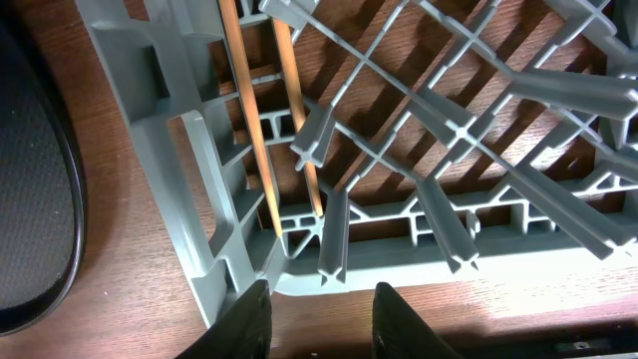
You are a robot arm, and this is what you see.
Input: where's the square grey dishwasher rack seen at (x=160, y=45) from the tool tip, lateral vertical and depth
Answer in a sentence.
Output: You'd move 59 mm left, 67 mm up and 58 mm forward.
